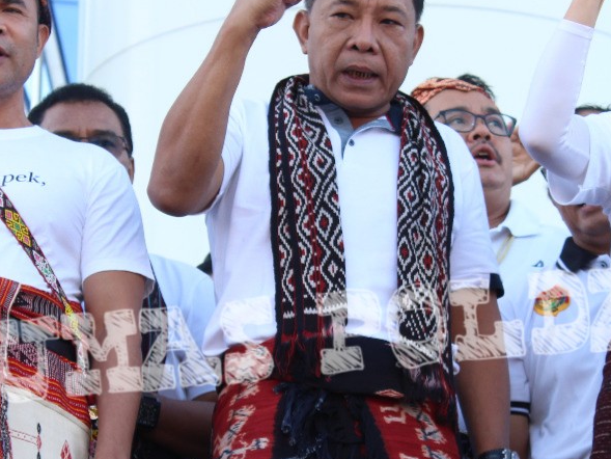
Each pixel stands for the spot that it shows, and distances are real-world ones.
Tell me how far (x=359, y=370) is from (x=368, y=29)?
0.81 metres

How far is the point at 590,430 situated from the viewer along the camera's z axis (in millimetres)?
4114

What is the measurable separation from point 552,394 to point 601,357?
16 cm

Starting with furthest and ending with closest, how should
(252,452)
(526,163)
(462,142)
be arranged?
(526,163), (462,142), (252,452)

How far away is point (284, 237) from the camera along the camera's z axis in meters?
3.45

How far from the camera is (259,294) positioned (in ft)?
11.3

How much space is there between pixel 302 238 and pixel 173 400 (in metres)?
0.78

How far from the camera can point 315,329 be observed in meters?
3.36

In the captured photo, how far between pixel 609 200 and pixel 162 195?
0.98 metres

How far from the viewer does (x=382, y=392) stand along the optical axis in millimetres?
3341

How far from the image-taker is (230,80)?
3353mm

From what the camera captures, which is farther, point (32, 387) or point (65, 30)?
point (65, 30)

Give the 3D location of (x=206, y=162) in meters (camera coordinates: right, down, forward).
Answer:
(-0.20, -0.13, 3.37)

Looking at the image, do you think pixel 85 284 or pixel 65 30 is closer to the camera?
pixel 85 284

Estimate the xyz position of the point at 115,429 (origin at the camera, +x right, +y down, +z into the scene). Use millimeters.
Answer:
(-394, 415, 3468)

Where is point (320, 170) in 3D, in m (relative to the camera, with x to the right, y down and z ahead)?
(0.03, -0.12, 3.54)

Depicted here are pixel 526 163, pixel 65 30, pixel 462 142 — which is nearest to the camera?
pixel 462 142

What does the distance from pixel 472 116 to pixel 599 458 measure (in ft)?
5.44

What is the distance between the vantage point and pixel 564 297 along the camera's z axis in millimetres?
4385

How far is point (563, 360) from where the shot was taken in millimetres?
4225

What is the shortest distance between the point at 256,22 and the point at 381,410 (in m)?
0.82

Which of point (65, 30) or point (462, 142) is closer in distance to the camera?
point (462, 142)

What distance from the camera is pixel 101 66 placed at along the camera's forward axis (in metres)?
7.19
